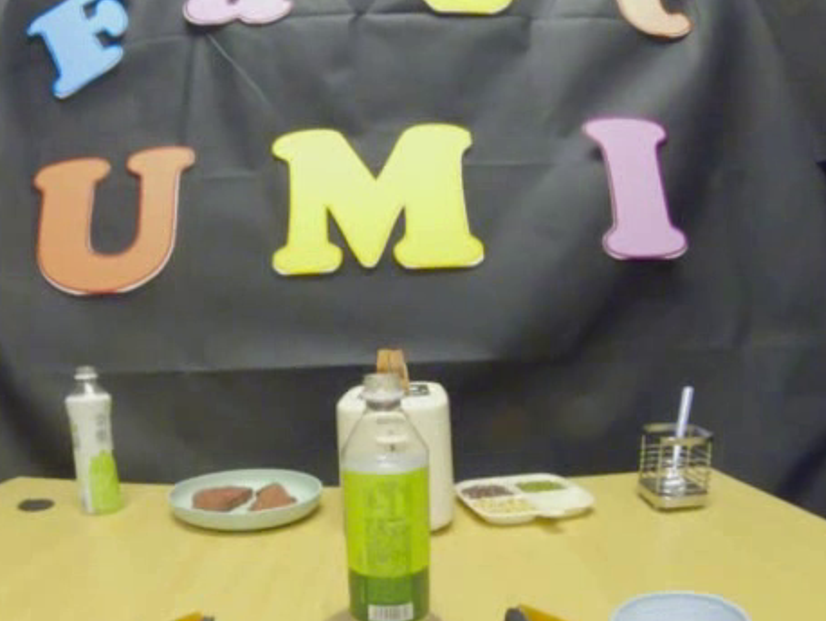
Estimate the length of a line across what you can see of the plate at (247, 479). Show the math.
Real size ≈ 19.6 cm
Opposite edges: (170, 499), (318, 499)
Size in the image = 318 - 170 = 148 px
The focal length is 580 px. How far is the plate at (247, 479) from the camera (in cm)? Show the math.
Depth = focal length · real size / size in the image = 580 · 19.6 / 148 = 76.8 cm
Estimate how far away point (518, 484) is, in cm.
75.2
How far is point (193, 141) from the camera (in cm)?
89.4
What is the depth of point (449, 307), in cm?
88.6
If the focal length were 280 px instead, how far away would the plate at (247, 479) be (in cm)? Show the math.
Depth = focal length · real size / size in the image = 280 · 19.6 / 148 = 37.1 cm
